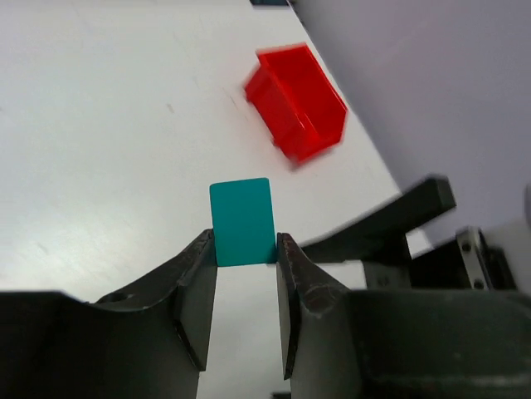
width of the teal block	2.6 cm.
